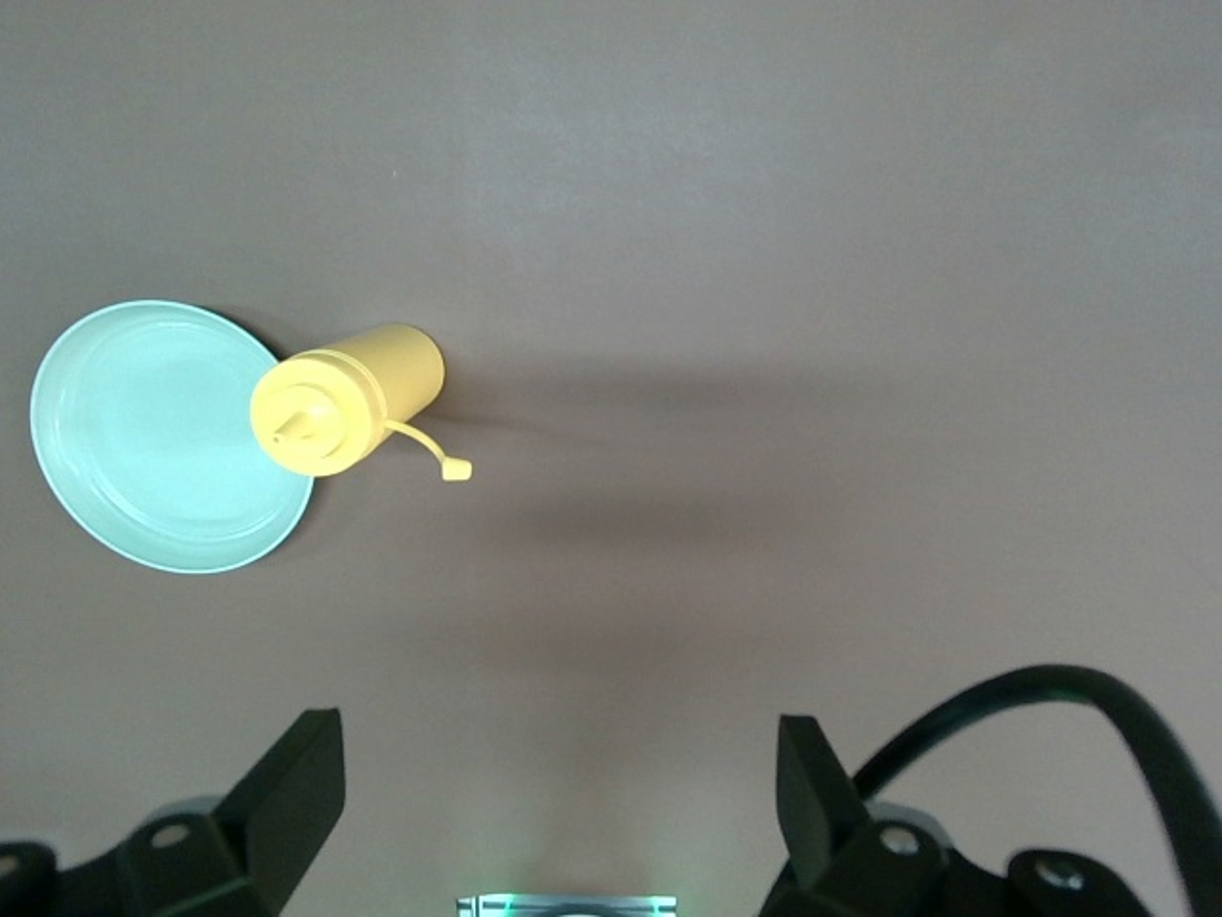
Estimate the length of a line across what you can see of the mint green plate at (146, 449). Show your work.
Real size ≈ 19.8 cm
Opposite edges: (124, 304), (206, 572)
Size in pixels = √((206 − 124)² + (572 − 304)²) = 280 px
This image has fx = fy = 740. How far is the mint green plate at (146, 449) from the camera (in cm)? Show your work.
Distance from the camera = focal length × real size / size in pixels = 740 × 19.8 / 280 = 52.3 cm
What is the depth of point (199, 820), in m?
0.11
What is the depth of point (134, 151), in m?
0.49
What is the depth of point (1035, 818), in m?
0.63
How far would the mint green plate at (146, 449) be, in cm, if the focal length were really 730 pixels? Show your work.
Distance from the camera = focal length × real size / size in pixels = 730 × 19.8 / 280 = 51.6 cm
